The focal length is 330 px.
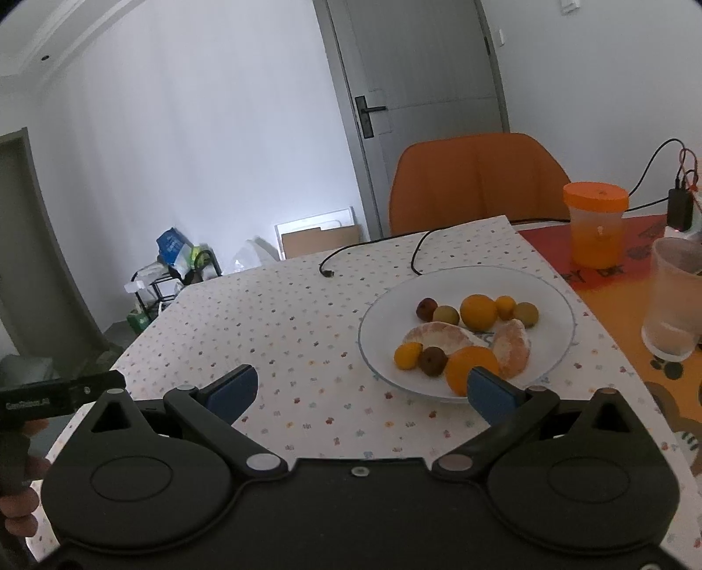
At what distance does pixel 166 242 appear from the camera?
172.1cm

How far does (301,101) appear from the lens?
1.51 metres

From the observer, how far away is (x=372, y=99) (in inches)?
58.58

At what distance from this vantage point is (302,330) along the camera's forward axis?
40.9 cm

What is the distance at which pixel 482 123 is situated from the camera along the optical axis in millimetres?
1506

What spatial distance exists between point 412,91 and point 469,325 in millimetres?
1566

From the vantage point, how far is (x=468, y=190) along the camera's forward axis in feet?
2.46

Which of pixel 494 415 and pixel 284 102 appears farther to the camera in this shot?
pixel 284 102

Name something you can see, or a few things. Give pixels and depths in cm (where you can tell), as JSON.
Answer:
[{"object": "white plate", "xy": [557, 303], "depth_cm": 28.2}, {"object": "clear plastic cup", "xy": [674, 298]}, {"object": "orange-lidded jar", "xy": [596, 230], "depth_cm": 35.2}]

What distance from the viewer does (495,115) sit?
4.860 feet

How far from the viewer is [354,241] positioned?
5.884ft

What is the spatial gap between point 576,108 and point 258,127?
1.54m

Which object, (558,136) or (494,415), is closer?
(494,415)

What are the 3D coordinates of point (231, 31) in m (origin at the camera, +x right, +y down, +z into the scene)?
(-0.724, -1.447, 1.291)

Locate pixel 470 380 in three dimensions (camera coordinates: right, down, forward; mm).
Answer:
(43, 35, 121)

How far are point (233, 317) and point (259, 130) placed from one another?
148.0 cm

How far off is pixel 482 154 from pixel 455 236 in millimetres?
343

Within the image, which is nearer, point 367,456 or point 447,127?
point 367,456
